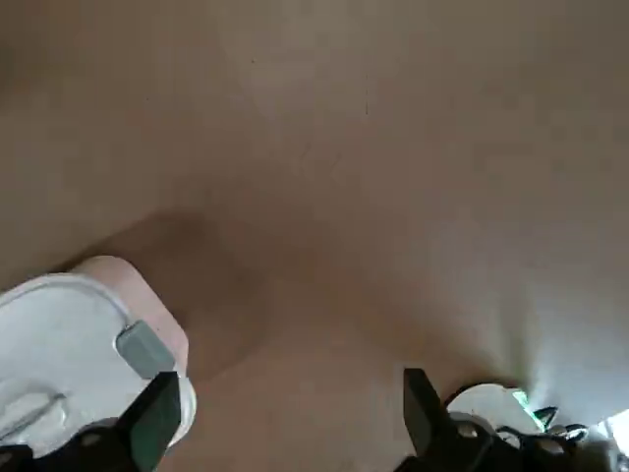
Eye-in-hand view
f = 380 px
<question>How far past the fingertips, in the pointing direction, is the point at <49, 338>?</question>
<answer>205 mm</answer>
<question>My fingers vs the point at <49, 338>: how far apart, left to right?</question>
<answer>left: 252 mm</answer>
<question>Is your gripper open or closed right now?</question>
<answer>It's open, with a wide gap between the two black fingers.</answer>
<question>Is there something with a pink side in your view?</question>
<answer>Yes, there is.</answer>
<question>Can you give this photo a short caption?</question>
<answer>White and pink object on a brown surface</answer>
